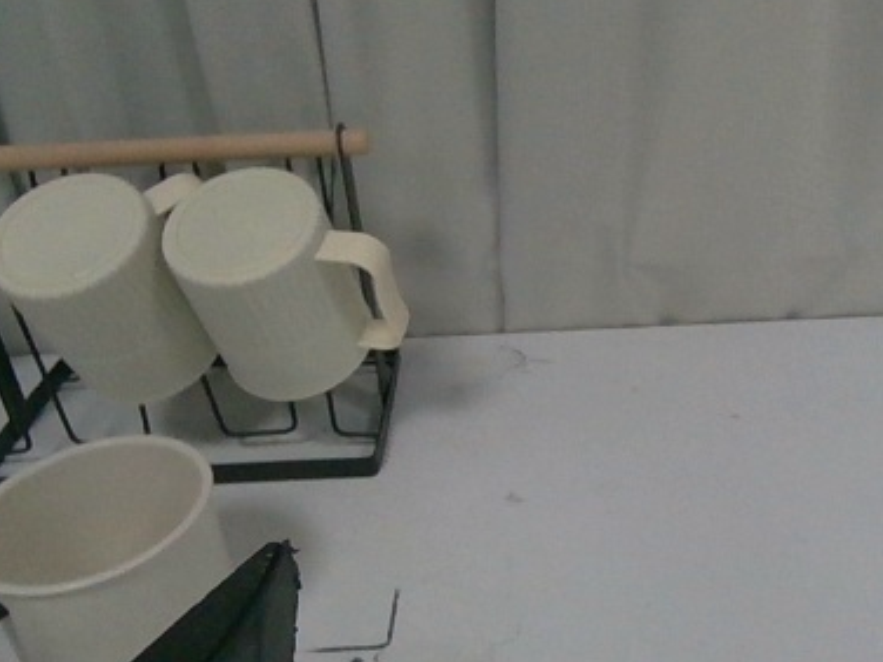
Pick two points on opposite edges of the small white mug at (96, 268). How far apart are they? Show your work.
Physical size ≈ 11.3 cm
Opposite edges: (86, 175), (111, 397)
Apparent size = √((111 − 86)² + (397 − 175)²) = 223 px
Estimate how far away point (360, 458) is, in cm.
52.4
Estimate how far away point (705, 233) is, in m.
0.61
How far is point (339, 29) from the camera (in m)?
0.51
